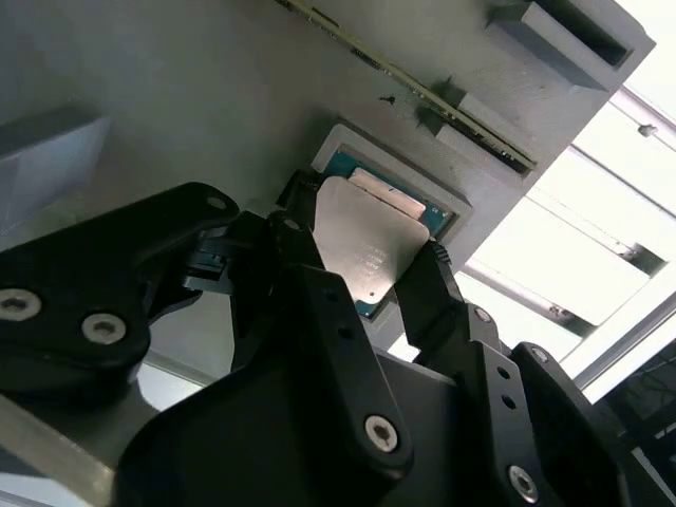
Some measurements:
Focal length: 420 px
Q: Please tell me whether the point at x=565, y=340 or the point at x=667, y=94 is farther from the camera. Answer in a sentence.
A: Between the point at x=565, y=340 and the point at x=667, y=94, the one lying at greater depth is the point at x=565, y=340.
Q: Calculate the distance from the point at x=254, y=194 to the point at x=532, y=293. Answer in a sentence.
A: The direct distance between the point at x=254, y=194 and the point at x=532, y=293 works out to 12.7 cm.
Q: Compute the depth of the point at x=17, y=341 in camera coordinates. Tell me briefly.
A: The point at x=17, y=341 is at a depth of 5.6 cm.
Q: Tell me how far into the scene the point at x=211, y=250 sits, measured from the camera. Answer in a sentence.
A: The point at x=211, y=250 lies at roughly 10.5 cm from the camera.
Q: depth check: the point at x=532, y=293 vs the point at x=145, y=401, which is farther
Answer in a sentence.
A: Given the point at x=532, y=293 and the point at x=145, y=401, the farther one from the lens is the point at x=532, y=293.
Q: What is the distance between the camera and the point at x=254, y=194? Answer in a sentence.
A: The estimated depth of the point at x=254, y=194 from the camera is 15.6 cm.
